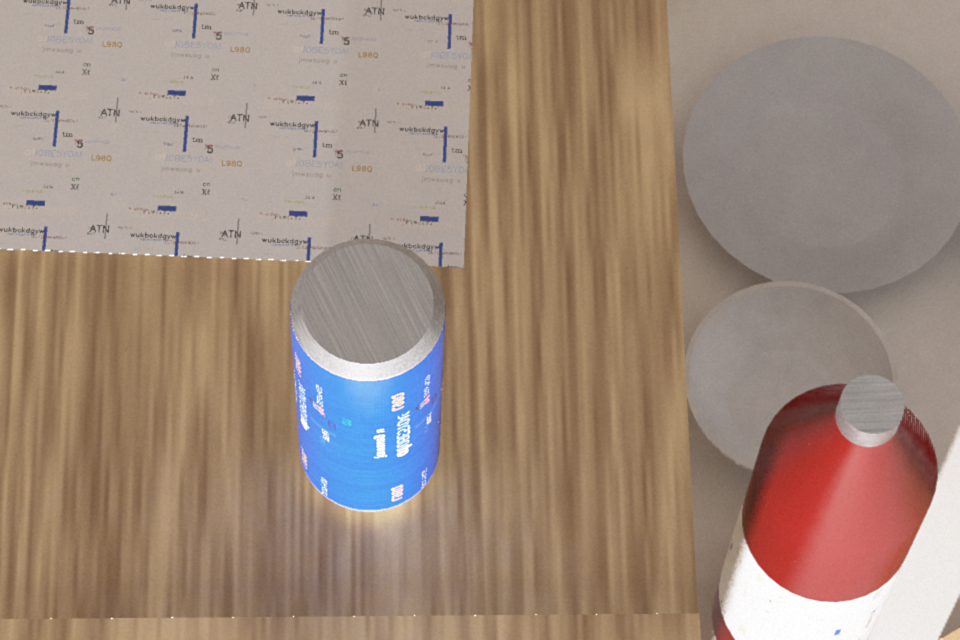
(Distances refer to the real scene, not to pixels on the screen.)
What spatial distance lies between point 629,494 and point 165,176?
0.737 feet

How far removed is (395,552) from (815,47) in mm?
765

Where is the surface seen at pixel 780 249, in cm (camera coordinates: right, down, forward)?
(17.7, -4.2, 175.6)

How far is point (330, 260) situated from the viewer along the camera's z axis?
102.0cm

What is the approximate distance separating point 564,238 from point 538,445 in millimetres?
89

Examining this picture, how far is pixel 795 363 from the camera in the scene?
173.2cm

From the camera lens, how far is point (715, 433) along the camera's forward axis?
5.562 feet

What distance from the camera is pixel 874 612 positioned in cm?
156.2

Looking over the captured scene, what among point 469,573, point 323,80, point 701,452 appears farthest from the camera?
point 701,452

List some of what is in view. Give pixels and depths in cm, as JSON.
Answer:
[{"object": "can", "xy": [368, 372], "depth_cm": 100.5}, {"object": "plate", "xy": [825, 163], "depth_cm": 178.6}]

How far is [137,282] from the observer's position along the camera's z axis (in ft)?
3.811

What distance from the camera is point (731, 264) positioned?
1761 millimetres

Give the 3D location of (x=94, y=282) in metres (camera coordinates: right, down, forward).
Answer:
(-0.150, -0.015, 1.161)

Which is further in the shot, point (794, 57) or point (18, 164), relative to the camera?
point (794, 57)

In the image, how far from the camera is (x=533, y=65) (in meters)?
1.206

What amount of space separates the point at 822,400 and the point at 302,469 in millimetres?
385

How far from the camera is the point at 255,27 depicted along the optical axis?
1.210 metres
